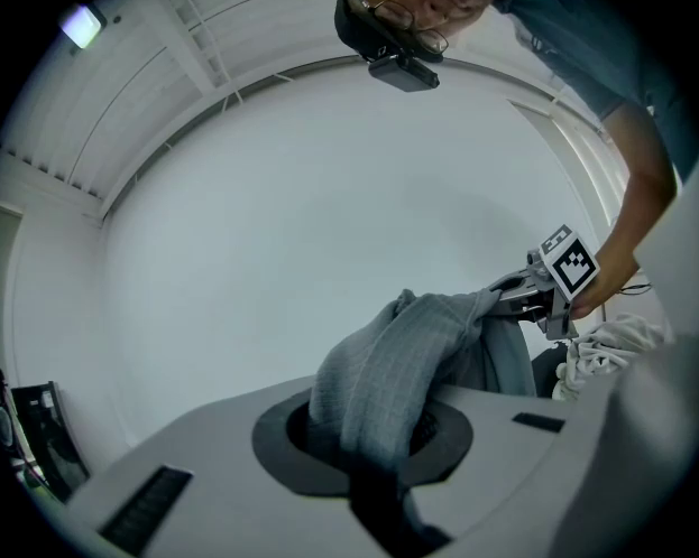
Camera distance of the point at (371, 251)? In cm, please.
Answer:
~57 centimetres.
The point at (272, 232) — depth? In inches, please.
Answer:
~24 inches.
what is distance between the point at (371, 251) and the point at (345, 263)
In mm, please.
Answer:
~101 millimetres.
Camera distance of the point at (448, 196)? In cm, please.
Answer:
~57 centimetres.
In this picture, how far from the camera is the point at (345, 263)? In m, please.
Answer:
~0.57 metres.
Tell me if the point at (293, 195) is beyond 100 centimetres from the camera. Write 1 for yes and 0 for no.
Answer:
0
